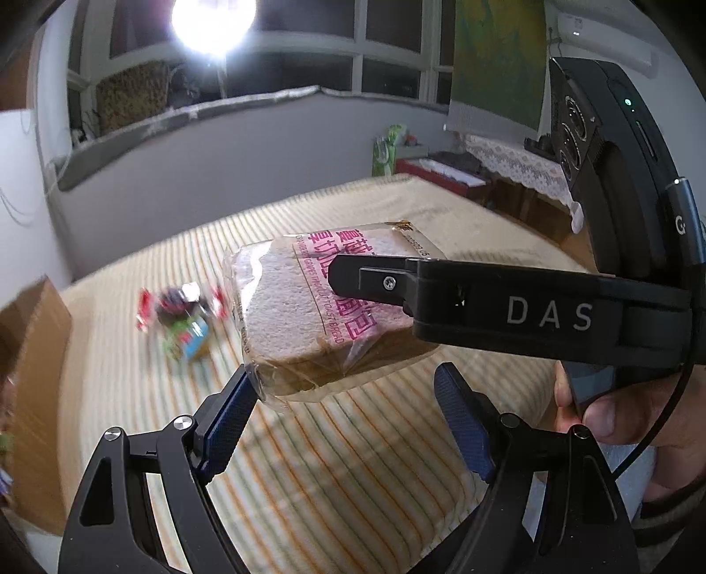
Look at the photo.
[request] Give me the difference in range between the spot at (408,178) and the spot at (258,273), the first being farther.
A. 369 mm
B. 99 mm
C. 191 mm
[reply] A. 369 mm
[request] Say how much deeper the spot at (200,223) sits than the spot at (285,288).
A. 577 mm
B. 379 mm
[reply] A. 577 mm
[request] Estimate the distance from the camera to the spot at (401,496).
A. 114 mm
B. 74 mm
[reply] A. 114 mm
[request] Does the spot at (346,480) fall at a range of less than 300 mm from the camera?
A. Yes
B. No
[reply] A. Yes
